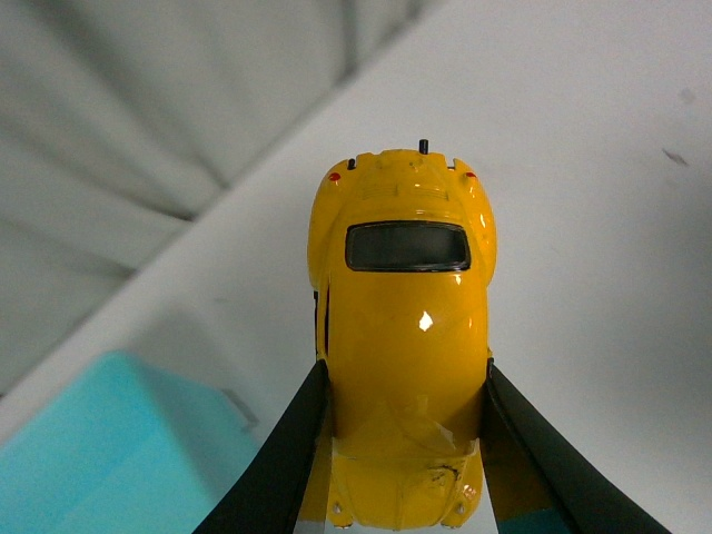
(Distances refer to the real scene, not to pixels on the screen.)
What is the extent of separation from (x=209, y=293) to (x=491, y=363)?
11.17 inches

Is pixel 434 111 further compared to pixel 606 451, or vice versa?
pixel 434 111

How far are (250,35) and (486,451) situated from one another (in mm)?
298

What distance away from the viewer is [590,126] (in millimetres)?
323

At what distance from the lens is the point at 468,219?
0.322 ft

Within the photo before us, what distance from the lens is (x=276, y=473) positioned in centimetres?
6.7

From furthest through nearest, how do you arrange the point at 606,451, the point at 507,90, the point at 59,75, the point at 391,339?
the point at 507,90, the point at 606,451, the point at 59,75, the point at 391,339

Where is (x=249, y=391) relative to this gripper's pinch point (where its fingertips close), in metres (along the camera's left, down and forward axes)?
(0.083, 0.060, 0.207)

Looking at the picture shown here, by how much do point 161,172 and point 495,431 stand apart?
31.2 centimetres

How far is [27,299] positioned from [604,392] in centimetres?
39.0

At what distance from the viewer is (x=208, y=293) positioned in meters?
0.34

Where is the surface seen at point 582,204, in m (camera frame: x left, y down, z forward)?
(-0.158, -0.048, 0.307)

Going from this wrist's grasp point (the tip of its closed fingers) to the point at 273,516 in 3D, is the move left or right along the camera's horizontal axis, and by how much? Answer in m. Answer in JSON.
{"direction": "left", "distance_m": 0.020}

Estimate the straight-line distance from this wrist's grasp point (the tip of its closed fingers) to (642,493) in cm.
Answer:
23.3

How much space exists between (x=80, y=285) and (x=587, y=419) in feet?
1.22

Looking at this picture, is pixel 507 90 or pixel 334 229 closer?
pixel 334 229

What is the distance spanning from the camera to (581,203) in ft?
1.01

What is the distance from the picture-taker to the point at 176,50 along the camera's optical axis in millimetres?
259

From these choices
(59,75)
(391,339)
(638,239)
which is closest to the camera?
(391,339)

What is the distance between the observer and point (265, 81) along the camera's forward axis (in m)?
0.34

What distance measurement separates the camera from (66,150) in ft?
0.82

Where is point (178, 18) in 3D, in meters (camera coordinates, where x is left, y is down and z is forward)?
(0.099, -0.143, 0.247)

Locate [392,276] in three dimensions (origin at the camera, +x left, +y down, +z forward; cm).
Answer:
(-0.7, 0.1, 9.0)

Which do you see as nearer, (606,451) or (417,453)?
(417,453)

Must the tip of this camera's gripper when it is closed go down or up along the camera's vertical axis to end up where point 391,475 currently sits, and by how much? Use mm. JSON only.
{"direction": "down", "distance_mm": 22}

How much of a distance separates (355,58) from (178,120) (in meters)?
0.17

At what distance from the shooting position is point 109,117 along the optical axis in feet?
0.85
